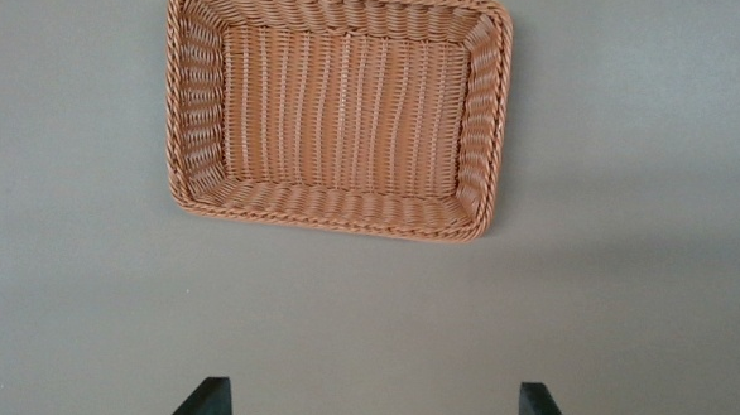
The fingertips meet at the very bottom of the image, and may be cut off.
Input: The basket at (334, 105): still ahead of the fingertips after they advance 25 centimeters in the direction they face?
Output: yes
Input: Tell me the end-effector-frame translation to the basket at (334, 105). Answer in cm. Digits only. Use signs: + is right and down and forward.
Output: -7.1, -16.0, 39.7
